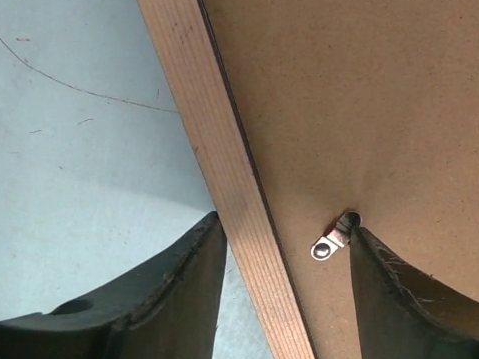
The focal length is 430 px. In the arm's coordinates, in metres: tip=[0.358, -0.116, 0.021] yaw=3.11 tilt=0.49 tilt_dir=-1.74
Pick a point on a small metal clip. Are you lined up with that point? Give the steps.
Small metal clip: at (334, 239)
Spot straight below the gripper: (284, 226)
Offset right in the image ≈ 0.018 m
Offset up in the image ≈ -0.004 m
Image right, in the arm's axes = (cos(yaw), sin(yaw)) = (cos(3.11), sin(3.11)) = (-1.000, 0.032)
Image up, in the arm's axes = (-sin(yaw), cos(yaw)) = (-0.032, -1.000)
Move = offset right × image right + offset up × image up = 0.018 × (-1.000, 0.032) + (-0.004) × (-0.032, -1.000) = (-0.018, 0.005) m
Goal = tip + move = (0.358, -0.116) + (-0.018, 0.005) = (0.340, -0.111) m
Length of the move = √((-0.018)² + 0.005²) = 0.019 m
Lined up (within 0.02 m)? 0.019 < 0.02, so yes
